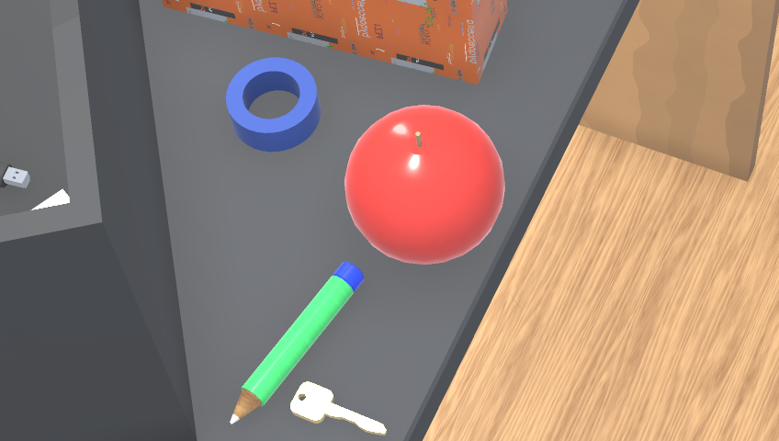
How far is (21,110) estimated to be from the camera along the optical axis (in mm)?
1048

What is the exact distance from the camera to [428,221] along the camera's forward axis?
3.023ft

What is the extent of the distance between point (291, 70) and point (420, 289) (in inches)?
5.89

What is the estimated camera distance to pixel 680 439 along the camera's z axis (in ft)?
5.451

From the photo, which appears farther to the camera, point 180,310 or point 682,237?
point 682,237

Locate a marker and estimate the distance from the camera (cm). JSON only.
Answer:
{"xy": [298, 339], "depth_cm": 94.6}

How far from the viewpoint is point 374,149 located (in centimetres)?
93.3

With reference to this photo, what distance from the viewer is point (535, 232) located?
178.3 cm

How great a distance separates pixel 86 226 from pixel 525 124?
13.31 inches

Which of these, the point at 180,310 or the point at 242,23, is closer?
the point at 180,310

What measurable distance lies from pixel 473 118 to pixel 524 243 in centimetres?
76.5

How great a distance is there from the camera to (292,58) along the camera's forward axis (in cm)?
105.4

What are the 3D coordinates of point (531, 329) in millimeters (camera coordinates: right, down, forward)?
(133, 102, 1731)

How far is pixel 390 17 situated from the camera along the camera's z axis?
100.6 centimetres

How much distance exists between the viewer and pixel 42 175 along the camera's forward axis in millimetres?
1024

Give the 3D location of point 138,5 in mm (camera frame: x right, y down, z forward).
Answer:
(-146, -125, 1076)

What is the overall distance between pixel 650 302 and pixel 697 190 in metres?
0.132
